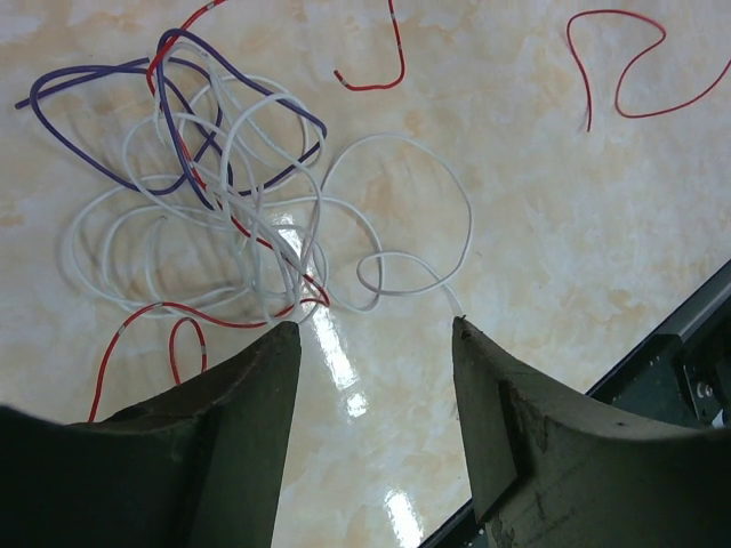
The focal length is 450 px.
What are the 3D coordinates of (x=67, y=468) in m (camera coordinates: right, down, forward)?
(-0.029, 0.019, 0.043)

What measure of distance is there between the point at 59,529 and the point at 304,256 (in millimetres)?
168

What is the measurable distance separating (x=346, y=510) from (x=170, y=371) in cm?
10.7

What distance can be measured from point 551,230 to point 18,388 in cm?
28.9

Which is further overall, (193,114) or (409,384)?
(409,384)

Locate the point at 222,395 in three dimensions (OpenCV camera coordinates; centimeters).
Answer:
(-2.8, 2.3, 8.4)

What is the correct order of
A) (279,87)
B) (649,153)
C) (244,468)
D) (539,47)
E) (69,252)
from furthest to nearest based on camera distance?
(649,153) → (539,47) → (279,87) → (69,252) → (244,468)

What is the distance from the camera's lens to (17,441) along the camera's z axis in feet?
0.120

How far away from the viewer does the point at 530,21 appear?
0.295 m

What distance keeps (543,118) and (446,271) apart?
13.5 centimetres

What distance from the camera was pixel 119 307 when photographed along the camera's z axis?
167 millimetres

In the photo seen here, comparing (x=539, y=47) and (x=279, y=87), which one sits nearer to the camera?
(x=279, y=87)

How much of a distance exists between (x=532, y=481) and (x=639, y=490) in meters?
0.025

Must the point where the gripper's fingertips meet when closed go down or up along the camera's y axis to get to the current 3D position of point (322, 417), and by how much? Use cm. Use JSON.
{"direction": "down", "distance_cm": 4.7}

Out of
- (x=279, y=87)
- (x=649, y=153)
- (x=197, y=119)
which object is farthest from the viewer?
(x=649, y=153)

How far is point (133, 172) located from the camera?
0.554 feet

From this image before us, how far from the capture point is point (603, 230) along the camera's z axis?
32.7cm

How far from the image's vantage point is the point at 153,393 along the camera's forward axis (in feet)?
0.565

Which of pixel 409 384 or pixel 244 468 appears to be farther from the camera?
pixel 409 384

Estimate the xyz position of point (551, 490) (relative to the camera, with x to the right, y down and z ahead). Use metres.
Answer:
(0.026, 0.031, 0.063)

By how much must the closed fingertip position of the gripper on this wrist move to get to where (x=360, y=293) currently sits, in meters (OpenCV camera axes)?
(-0.006, -0.010, 0.071)

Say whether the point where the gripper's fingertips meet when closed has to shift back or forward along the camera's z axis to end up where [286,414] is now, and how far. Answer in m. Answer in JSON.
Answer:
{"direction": "back", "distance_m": 0.023}

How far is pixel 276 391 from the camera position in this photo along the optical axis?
0.113 metres

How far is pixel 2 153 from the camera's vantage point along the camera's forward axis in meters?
0.151

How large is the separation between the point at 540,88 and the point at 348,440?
0.831 ft

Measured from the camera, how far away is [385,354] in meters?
0.227

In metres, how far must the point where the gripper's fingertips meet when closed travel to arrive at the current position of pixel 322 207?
0.084
